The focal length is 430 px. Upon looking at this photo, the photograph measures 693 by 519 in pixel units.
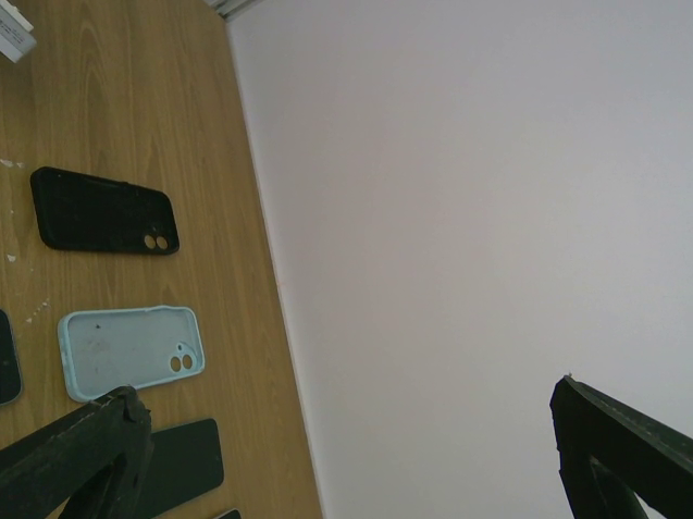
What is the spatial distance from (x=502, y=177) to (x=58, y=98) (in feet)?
1.731

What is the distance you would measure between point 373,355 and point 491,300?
188mm

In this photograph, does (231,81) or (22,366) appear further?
(231,81)

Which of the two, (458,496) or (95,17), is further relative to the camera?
(458,496)

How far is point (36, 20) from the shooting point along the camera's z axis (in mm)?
425

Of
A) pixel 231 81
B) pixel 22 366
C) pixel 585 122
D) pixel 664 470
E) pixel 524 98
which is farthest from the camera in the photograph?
pixel 231 81

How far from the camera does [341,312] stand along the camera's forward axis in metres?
0.665

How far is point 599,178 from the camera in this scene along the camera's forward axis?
1.744 ft

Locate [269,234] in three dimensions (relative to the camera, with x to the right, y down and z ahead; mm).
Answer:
(-132, -43, 732)

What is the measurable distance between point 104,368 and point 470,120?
21.48 inches

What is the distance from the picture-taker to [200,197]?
0.576 meters

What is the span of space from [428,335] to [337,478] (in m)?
0.258

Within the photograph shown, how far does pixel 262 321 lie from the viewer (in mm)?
617

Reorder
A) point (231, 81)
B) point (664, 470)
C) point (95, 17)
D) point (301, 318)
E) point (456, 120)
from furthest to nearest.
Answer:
1. point (231, 81)
2. point (301, 318)
3. point (456, 120)
4. point (95, 17)
5. point (664, 470)

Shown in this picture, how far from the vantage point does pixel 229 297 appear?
0.566m

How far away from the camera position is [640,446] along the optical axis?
0.066 metres

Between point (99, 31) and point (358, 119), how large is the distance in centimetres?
36.6

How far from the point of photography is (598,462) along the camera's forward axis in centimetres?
8.0

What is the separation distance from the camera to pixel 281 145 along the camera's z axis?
747 mm

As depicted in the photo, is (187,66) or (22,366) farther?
(187,66)

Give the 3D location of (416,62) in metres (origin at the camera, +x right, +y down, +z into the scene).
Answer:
(0.108, -0.305, 0.657)

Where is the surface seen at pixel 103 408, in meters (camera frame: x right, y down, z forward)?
(-0.047, 0.029, 0.081)

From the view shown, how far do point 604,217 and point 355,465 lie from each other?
483mm
